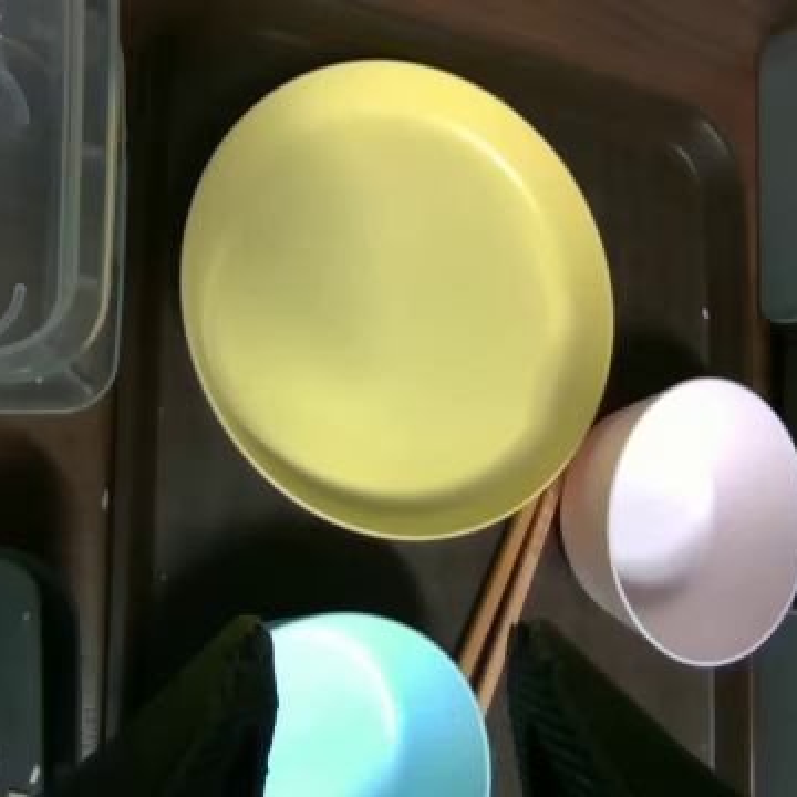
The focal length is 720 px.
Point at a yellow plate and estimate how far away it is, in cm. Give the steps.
Position in the image: (397, 291)
Edges: (397, 63), (397, 536)
Apparent span = 536 − 63 = 473 px
Actual span ≈ 18.1 cm
Distance from the camera = focal length × actual span ÷ apparent span = 720 × 18.1 ÷ 473 = 27.6 cm
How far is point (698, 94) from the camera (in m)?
0.380
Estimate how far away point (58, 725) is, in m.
0.232
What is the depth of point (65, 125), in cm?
16.8
